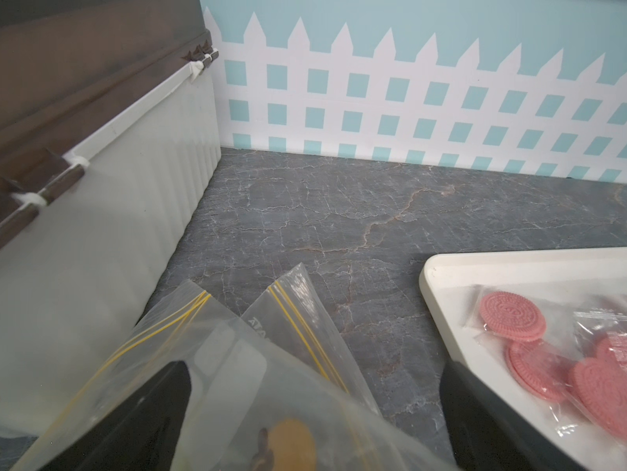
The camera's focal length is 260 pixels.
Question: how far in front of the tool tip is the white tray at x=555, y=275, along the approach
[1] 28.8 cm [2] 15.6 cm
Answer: [2]

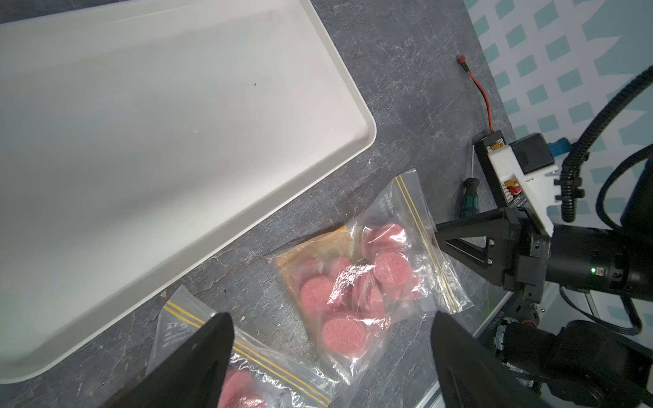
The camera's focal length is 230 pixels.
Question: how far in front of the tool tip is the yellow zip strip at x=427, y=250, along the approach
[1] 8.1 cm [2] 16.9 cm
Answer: [2]

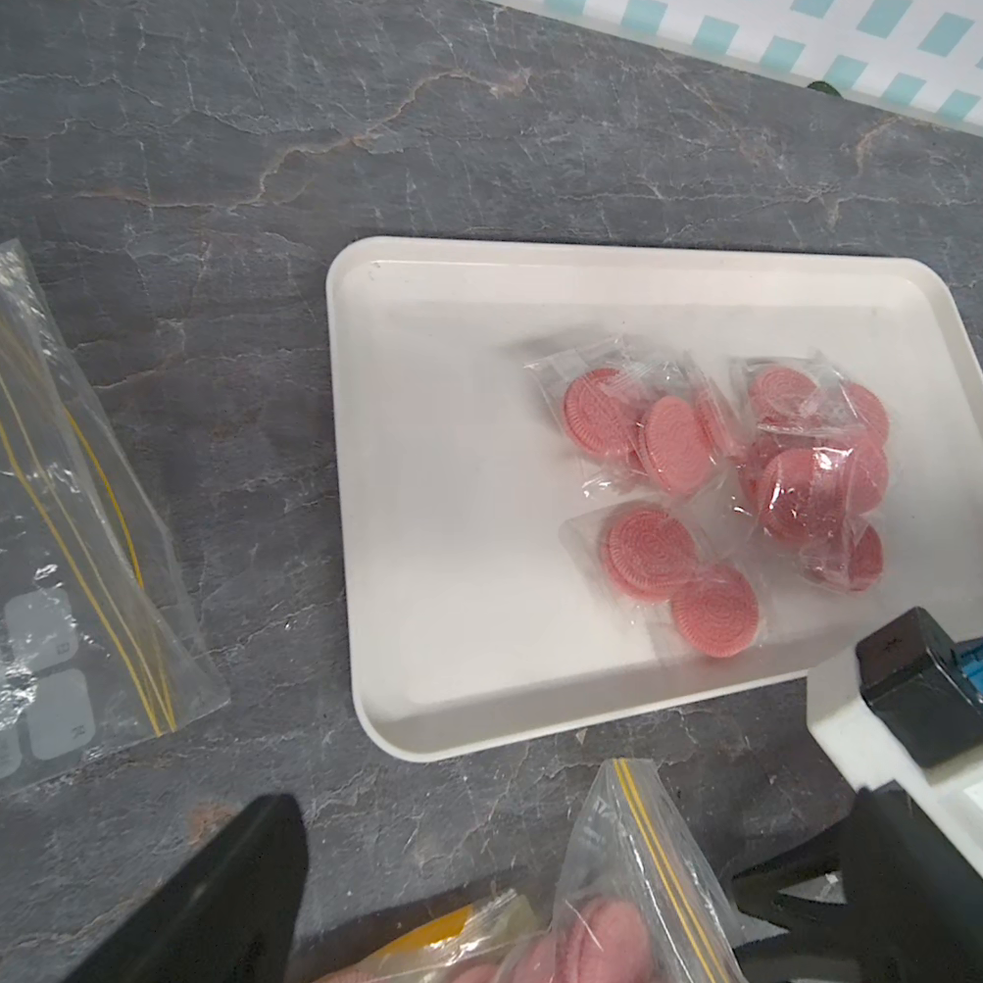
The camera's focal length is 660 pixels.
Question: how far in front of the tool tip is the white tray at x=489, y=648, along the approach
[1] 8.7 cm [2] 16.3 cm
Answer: [2]

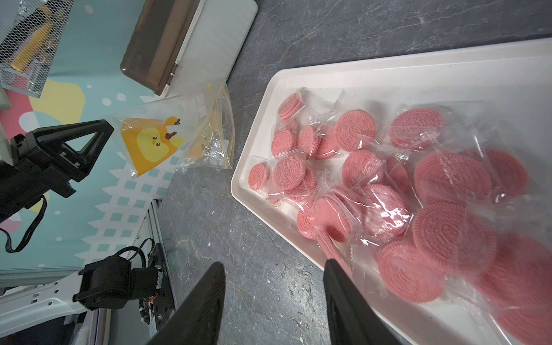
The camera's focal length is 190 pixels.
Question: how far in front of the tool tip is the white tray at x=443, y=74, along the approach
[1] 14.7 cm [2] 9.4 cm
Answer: [1]

